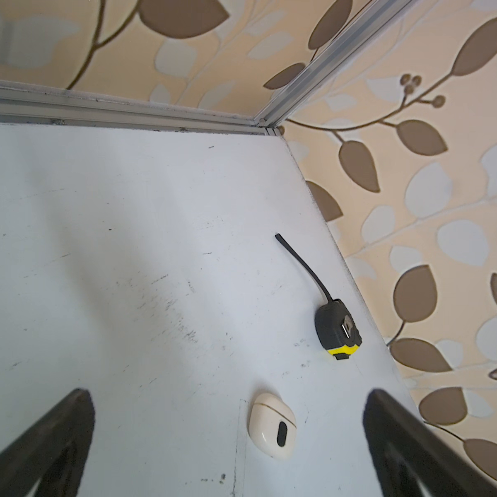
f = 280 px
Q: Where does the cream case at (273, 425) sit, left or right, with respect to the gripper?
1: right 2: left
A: 1
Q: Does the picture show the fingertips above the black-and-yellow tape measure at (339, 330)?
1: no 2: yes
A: 1
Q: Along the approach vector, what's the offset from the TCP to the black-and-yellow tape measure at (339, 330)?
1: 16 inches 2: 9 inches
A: 2
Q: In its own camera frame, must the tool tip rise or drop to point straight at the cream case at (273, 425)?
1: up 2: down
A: 2
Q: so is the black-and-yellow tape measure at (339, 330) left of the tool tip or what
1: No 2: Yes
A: 1
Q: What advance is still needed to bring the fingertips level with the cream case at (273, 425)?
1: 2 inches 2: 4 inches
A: 2
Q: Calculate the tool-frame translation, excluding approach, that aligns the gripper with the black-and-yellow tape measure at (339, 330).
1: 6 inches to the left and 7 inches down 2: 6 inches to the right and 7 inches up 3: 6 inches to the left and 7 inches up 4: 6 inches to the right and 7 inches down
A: 4
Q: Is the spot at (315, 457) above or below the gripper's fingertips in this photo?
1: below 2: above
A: 1
